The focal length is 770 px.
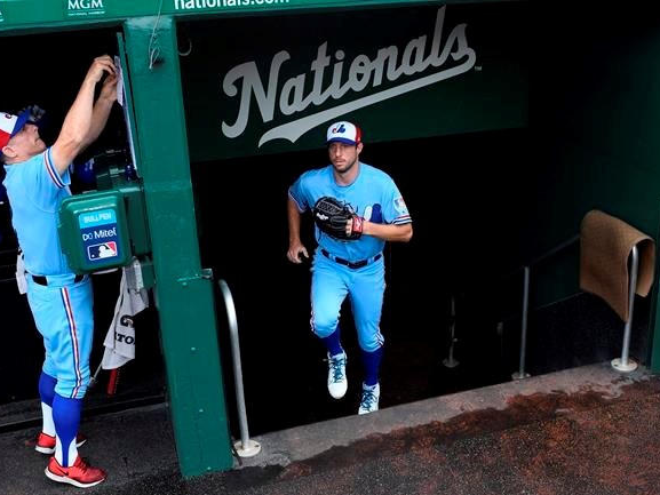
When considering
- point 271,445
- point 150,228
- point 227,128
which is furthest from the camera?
point 227,128

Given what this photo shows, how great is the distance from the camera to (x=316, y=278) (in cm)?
484

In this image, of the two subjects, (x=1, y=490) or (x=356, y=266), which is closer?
(x=1, y=490)

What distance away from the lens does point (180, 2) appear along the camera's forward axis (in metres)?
3.38

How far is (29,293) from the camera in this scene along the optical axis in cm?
387

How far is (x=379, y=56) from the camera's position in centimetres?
512

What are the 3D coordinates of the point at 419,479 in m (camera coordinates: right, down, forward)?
(0.45, 1.18, 3.93)

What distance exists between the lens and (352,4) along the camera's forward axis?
367cm

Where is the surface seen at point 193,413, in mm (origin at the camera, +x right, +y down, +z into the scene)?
(-689, 839, 3905)

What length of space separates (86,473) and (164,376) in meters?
1.14

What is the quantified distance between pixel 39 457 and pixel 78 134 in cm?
191

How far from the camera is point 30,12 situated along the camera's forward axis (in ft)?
10.5

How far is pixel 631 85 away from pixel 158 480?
365cm

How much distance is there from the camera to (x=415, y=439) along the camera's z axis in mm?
4238

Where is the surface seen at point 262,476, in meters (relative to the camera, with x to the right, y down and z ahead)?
(-0.35, 1.19, 4.00)

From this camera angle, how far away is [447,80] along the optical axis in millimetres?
5386

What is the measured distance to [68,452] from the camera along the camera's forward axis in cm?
395

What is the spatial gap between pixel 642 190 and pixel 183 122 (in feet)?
9.69

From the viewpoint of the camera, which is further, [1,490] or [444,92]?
[444,92]

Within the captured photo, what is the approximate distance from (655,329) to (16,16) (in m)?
3.99

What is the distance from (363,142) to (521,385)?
6.15ft

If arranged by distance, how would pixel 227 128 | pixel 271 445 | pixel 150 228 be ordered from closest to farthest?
pixel 150 228 → pixel 271 445 → pixel 227 128

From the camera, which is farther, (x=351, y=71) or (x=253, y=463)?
(x=351, y=71)
